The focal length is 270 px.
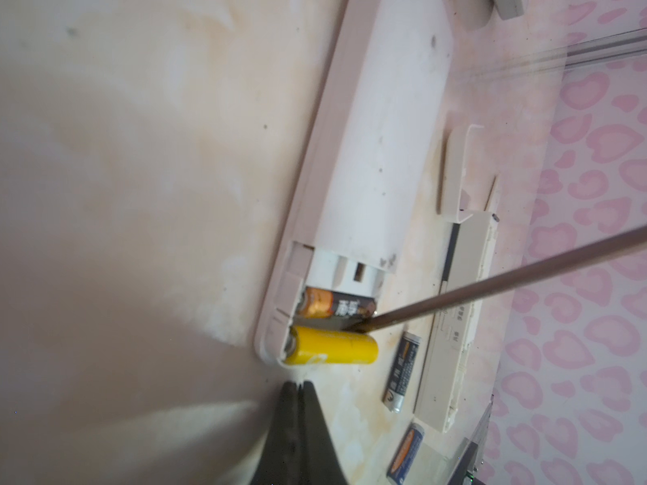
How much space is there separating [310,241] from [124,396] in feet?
0.176

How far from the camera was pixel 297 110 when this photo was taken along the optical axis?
0.258ft

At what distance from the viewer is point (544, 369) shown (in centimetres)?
64.7

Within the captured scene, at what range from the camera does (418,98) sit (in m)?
0.096

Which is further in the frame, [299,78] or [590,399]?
[590,399]

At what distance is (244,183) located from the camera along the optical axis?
2.70 inches

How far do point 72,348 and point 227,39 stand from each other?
6.8 cm

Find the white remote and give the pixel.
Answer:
[372, 146]

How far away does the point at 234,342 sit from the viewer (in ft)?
0.246

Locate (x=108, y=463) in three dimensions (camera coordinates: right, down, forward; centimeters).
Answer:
(-4.6, 4.5, 5.4)

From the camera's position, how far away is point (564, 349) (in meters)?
0.633

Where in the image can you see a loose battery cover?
(457, 171)

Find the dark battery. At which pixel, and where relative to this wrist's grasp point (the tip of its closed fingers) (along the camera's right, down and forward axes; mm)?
(400, 371), offset (55, 21, 72)

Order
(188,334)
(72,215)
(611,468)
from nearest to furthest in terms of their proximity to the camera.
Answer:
(72,215), (188,334), (611,468)

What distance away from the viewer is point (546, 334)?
2.135ft

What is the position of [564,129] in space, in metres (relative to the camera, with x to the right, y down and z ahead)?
(0.529, -0.235, 0.662)

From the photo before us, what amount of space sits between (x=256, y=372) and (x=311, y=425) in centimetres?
2.3

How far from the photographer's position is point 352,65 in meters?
0.076

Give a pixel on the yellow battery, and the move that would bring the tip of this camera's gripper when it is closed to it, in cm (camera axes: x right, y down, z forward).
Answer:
(331, 346), offset (1.3, -1.9, -0.4)

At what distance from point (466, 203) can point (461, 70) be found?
0.312 feet

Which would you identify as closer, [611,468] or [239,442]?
[239,442]

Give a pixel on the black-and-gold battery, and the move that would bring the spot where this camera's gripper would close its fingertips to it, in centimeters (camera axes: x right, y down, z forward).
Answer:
(337, 306), offset (1.5, -3.2, -0.6)
